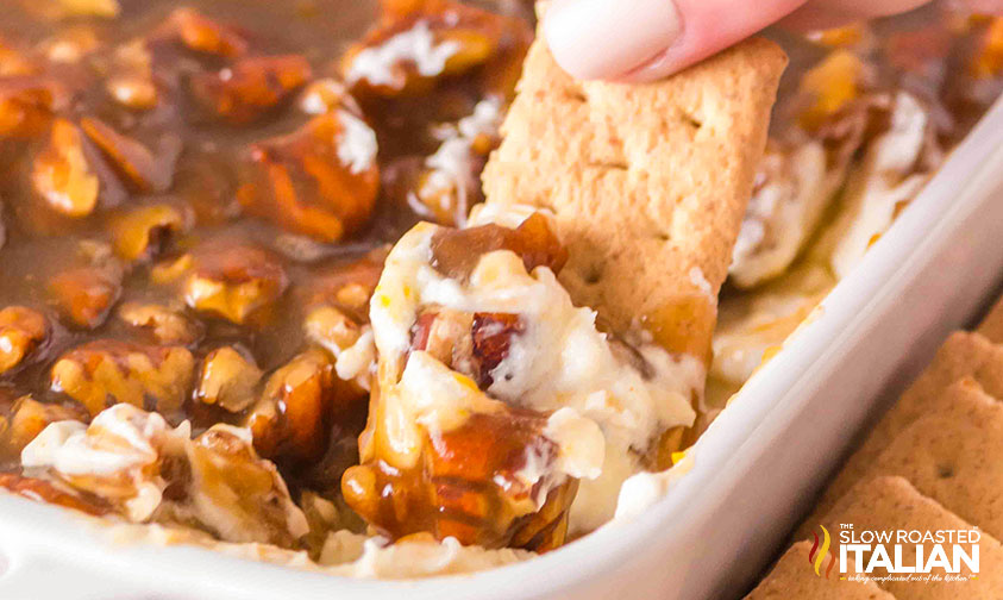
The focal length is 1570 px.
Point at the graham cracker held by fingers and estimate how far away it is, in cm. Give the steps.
Location: (643, 181)
Endpoints: (643, 86), (664, 345)
Span in pixels = √((664 − 643)² + (345 − 86)²) = 260 px
True span ≈ 3.5 cm
Distance from the camera = focal length × true span ÷ span in pixels = 1570 × 3.5 ÷ 260 = 21.1 cm
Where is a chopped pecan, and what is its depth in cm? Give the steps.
Location: (468, 487)
Endpoints: (344, 494), (572, 480)
Span in pixels = √((572 − 344)² + (494 − 480)²) = 228 px
True span ≈ 2.7 cm
Distance from the camera = focal length × true span ÷ span in pixels = 1570 × 2.7 ÷ 228 = 18.6 cm
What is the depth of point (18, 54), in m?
0.252
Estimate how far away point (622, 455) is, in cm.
19.4
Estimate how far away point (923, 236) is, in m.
0.212
